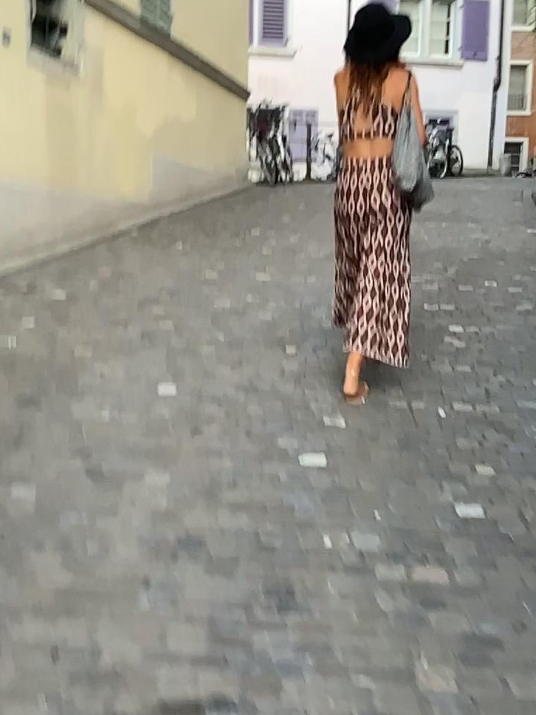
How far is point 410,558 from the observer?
3470 mm

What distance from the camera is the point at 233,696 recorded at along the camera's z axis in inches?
101

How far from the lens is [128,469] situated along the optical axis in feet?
13.3

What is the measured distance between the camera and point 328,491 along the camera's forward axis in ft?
13.1

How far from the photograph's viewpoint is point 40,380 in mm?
4778

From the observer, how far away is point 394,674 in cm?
275

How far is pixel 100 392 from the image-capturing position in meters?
4.72

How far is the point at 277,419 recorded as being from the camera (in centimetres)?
463
